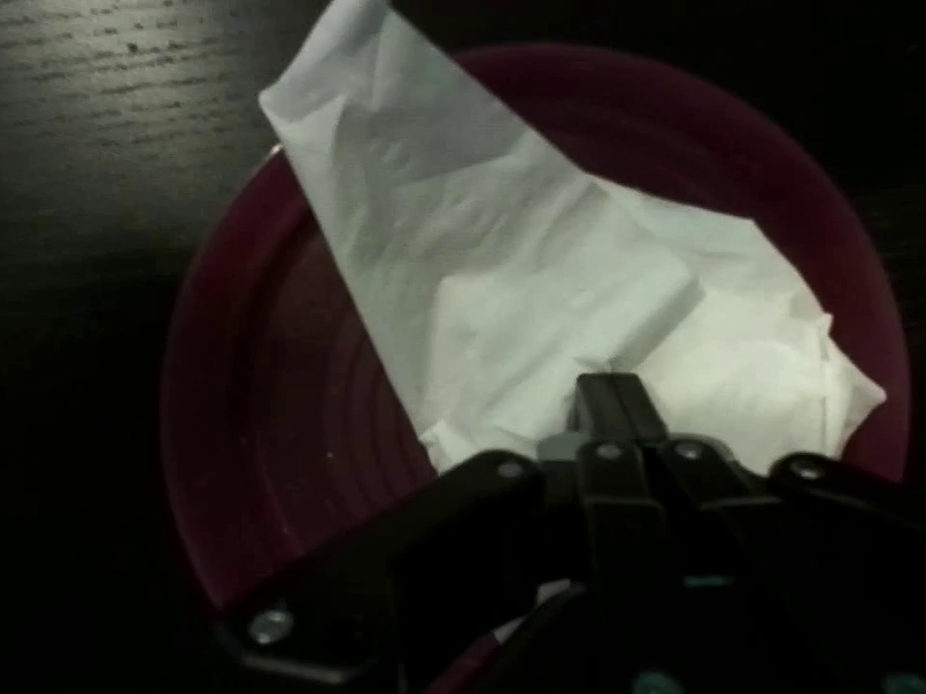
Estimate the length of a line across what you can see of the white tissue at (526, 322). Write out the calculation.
Real size ~ 8.0 cm
Edge pixels: (438, 469), (610, 183)
Apparent size = sqrt((610 - 438)**2 + (469 - 183)**2) = 334 px
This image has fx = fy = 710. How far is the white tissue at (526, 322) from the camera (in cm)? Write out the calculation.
Distance from the camera = focal length * real size / apparent size = 710 * 8.0 / 334 = 17.0 cm
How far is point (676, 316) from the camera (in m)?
0.16
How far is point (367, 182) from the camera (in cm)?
16.2
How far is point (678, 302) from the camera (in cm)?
16.2
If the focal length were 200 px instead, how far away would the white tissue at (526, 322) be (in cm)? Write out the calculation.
Distance from the camera = focal length * real size / apparent size = 200 * 8.0 / 334 = 4.8 cm
